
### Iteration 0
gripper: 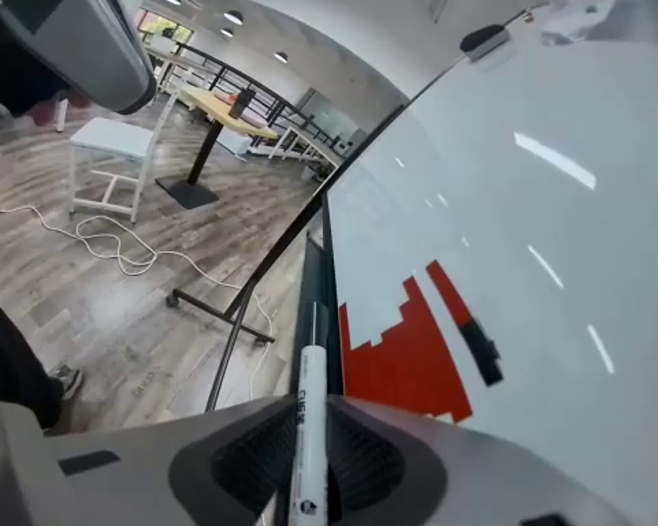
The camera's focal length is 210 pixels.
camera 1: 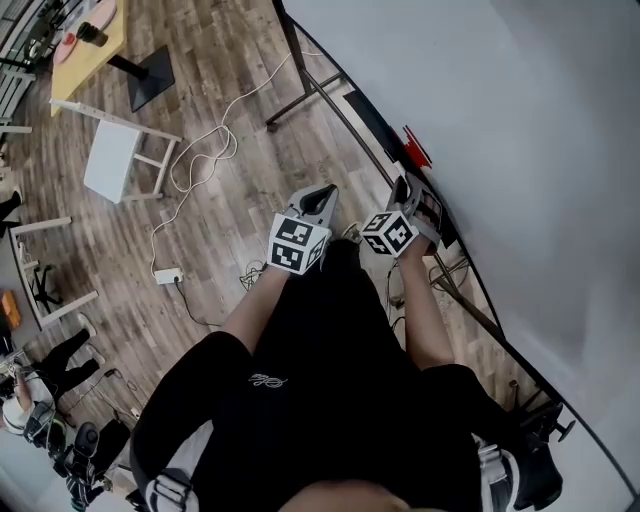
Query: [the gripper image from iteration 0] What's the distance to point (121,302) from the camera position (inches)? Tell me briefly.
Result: Maybe 25.9 inches.
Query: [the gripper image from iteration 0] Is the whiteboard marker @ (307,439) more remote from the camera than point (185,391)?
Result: No

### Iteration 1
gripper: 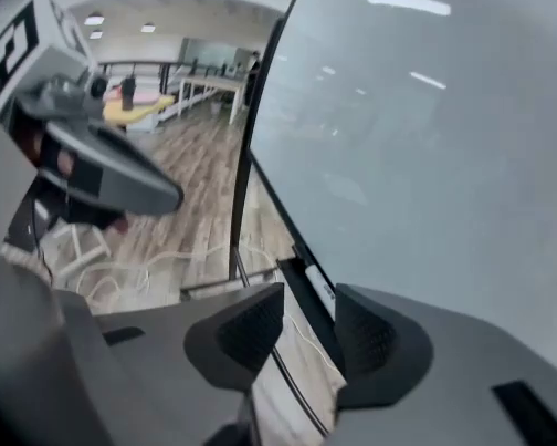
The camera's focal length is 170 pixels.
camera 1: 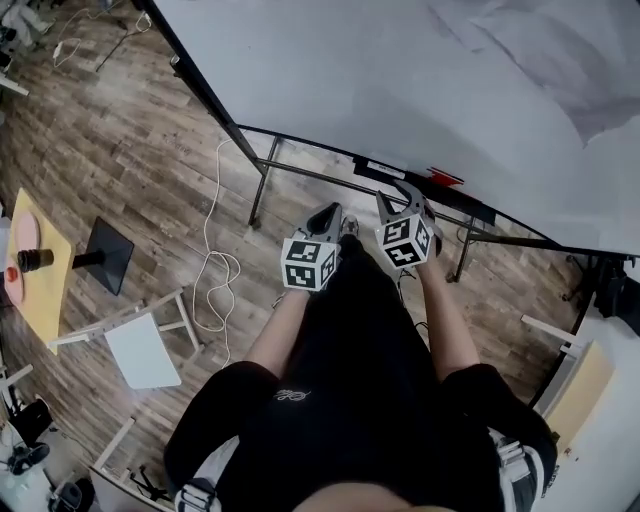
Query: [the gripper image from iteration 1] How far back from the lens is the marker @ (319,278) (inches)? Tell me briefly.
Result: Somewhere near 8.1 inches.
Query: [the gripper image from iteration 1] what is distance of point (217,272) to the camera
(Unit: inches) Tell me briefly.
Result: Maybe 41.6 inches.
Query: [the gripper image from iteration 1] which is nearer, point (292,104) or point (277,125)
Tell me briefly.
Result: That's point (292,104).
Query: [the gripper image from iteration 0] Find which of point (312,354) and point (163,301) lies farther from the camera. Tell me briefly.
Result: Probably point (163,301).
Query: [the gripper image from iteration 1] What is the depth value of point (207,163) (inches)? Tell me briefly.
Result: Around 73.0 inches.
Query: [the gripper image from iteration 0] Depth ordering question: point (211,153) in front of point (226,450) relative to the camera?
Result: No
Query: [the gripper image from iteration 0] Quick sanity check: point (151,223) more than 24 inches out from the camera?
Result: Yes
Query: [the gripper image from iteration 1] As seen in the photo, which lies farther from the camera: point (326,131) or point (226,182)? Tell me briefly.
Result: Point (226,182), it's more distant.
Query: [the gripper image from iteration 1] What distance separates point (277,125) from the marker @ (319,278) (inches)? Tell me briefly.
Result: Around 10.1 inches.
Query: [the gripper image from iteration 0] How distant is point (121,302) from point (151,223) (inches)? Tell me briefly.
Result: approx 23.2 inches
